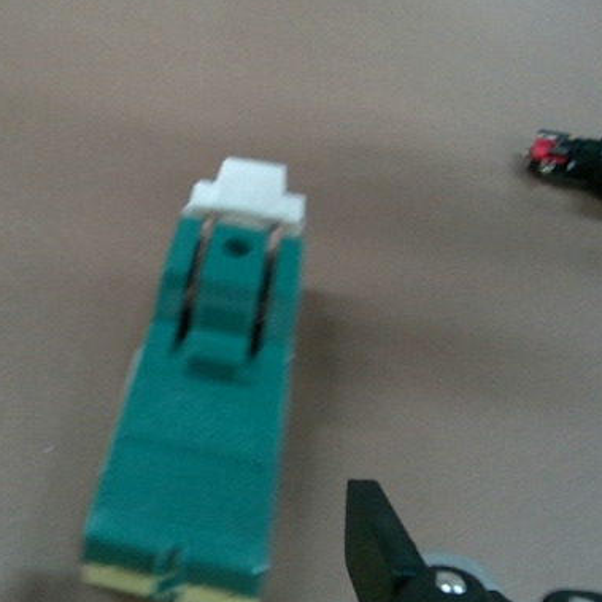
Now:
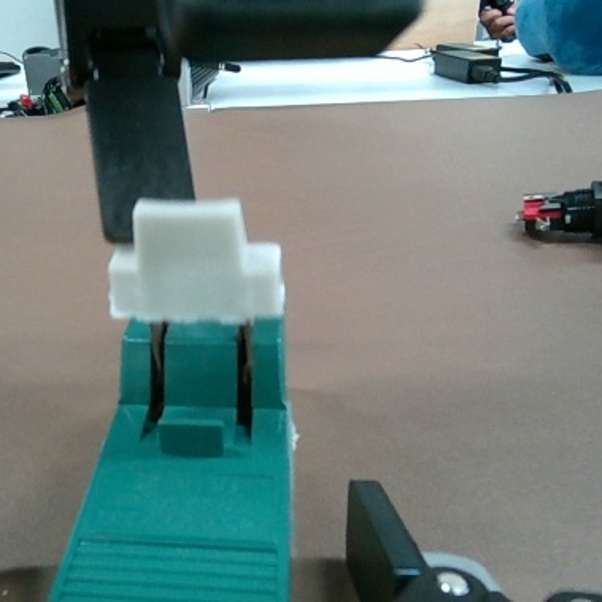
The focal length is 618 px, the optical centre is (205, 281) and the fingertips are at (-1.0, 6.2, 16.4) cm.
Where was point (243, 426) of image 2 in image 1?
[254, 354]
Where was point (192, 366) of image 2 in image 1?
[221, 295]
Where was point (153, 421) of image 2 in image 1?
[179, 340]
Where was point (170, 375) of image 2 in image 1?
[201, 302]
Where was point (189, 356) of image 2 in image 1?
[220, 286]
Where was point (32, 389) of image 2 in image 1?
[63, 263]
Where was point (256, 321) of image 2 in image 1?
[280, 261]
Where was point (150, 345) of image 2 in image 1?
[189, 267]
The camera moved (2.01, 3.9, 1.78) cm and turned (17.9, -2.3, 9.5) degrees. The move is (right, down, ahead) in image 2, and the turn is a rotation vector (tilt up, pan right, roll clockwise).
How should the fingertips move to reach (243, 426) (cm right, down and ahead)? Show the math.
Same point in image 1: (254, 354)
Lens distortion: small
Without the rotation = (254, 354) rotated by (-17.9, 2.3, -9.5) degrees = (314, 552)
Parallax in y = 552 - 426 = 126 px
Pixels from centre = 552 - 281 = 271 px
Depth = (focal length * move down - pixels from centre * move ahead) / parallax = (618 * 3.9 - 271 * 1.78) / 126 = (2410.2 - 482.38) / 126 = 1927.82 / 126 = 15.3 cm
Right of the camera = (x - centre x) * depth / focal length = (243 - 205) * 15.3 / 618 = 0.9 cm
Down from the camera = (y - centre y) * depth / focal length = (426 - 281) * 15.3 / 618 = 3.6 cm
From the fingertips = (right, down, depth) - fingertips = (0.9, 3.6, 15.3) - (-1.0, 6.2, 16.4) = (1.9, -2.6, -1.1) cm
Between the fingers? no
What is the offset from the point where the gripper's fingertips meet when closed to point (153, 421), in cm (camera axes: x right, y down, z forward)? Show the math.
Same point in image 1: (179, 340)
Lens distortion: small
Without the rotation = (179, 340) rotated by (-17.9, 2.3, -9.5) degrees = (231, 549)
Parallax in y = 549 - 421 = 128 px
Pixels from centre = 549 - 281 = 268 px
Depth = (focal length * move down - pixels from centre * move ahead) / parallax = (618 * 3.9 - 268 * 1.78) / 128 = (2410.2 - 477.04) / 128 = 1933.16 / 128 = 15.1 cm
Right of the camera = (x - centre x) * depth / focal length = (153 - 205) * 15.1 / 618 = -1.3 cm
Down from the camera = (y - centre y) * depth / focal length = (421 - 281) * 15.1 / 618 = 3.4 cm
From the fingertips = (right, down, depth) - fingertips = (-1.3, 3.4, 15.1) - (-1.0, 6.2, 16.4) = (-0.3, -2.8, -1.3) cm
Between the fingers? no
